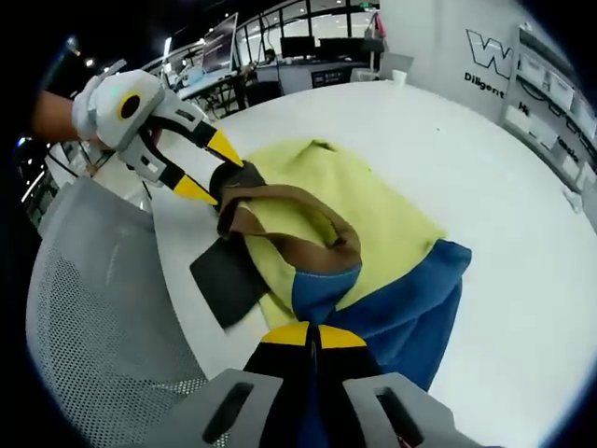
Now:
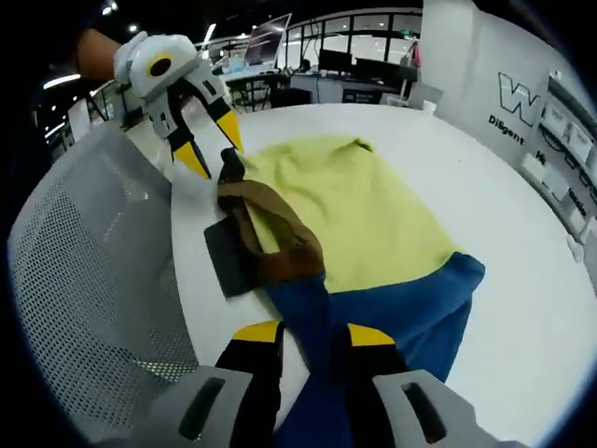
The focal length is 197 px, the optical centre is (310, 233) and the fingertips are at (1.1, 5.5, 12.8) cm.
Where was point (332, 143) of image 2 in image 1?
[290, 150]
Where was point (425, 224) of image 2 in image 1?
[405, 214]
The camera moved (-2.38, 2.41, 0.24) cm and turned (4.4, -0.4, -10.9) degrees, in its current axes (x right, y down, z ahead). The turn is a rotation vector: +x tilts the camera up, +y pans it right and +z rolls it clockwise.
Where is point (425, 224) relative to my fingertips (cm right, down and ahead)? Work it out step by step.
Same point in image 1: (405, 214)
Lens distortion: large, but it has little effect on this depth
Corrected for the turn = (405, 214) rotated by (-4.4, 0.4, 10.9) degrees = (407, 248)
Shift in y = 248 - 224 = 24 px
Pixels from centre = 248 - 233 = 15 px
Depth = (focal length * move down - pixels from centre * move ahead) / shift = (197 * 2.41 - 15 * 0.24) / 24 = (474.77 - 3.6) / 24 = 471.17 / 24 = 19.6 cm
Right of the camera ≈ 13.1 cm
Down from the camera ≈ -1.1 cm
From the fingertips = (right, down, depth) - fingertips = (13.1, -1.1, 19.6) - (1.1, 5.5, 12.8) = (12.0, -6.6, 6.8) cm
Would closing now pinch that exact spot? no
